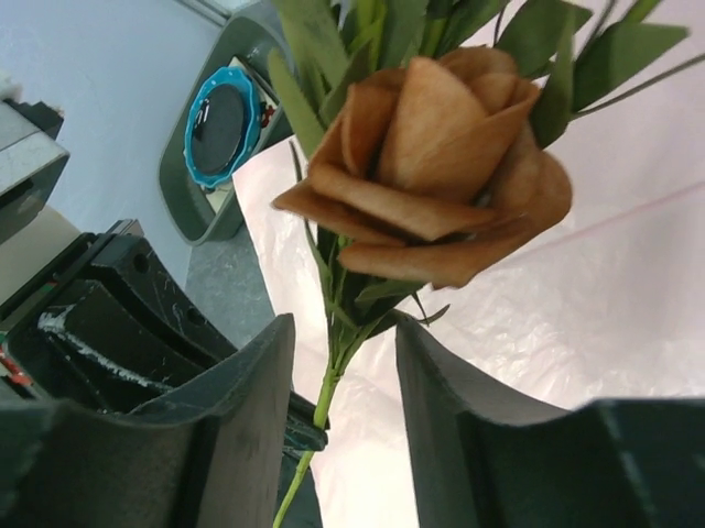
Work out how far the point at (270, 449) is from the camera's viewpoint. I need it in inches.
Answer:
About 4 in.
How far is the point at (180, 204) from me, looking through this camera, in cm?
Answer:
Its depth is about 78 cm.
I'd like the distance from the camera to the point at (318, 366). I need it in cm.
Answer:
Its depth is about 56 cm.
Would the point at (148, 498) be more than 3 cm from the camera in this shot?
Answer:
yes
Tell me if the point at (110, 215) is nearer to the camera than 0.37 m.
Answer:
no
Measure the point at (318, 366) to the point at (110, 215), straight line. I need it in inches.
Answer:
About 19 in.
